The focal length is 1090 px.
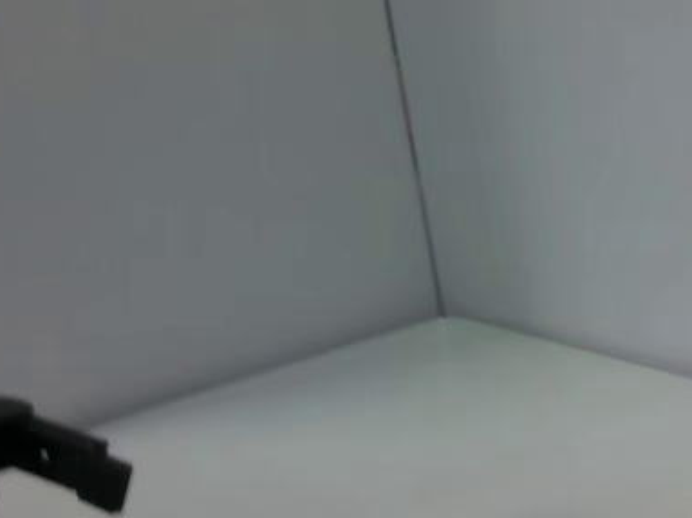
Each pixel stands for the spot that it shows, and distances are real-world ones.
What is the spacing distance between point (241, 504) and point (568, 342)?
298 millimetres

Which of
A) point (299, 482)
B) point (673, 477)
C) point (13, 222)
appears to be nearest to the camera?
point (673, 477)

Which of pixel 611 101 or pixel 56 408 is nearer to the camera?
pixel 611 101

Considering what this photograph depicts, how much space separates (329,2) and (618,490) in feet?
1.606

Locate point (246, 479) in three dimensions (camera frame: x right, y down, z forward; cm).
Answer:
(-6.1, 13.6, 68.3)

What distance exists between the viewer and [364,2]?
90.5 centimetres

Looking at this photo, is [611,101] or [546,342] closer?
[611,101]

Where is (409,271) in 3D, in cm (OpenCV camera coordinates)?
(5.6, 1.1, 95.9)

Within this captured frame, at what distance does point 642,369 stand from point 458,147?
0.240m

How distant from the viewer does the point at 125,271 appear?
0.859m

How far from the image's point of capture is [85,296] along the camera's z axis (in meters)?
0.850

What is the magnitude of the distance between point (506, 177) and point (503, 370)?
0.147m

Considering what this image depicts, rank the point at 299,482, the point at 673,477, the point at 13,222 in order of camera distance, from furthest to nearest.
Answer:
1. the point at 13,222
2. the point at 299,482
3. the point at 673,477

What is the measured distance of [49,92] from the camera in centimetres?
81.7

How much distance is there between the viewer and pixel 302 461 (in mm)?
692

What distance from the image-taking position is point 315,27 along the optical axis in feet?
2.928

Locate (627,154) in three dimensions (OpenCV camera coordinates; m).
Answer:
(0.179, -0.067, 0.692)

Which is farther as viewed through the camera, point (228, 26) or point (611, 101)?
point (228, 26)

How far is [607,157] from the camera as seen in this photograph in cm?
71.2

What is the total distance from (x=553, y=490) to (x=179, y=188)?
1.357 feet

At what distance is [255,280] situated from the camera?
0.903 metres

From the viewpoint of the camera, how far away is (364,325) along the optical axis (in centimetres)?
94.9

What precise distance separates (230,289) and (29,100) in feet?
0.707
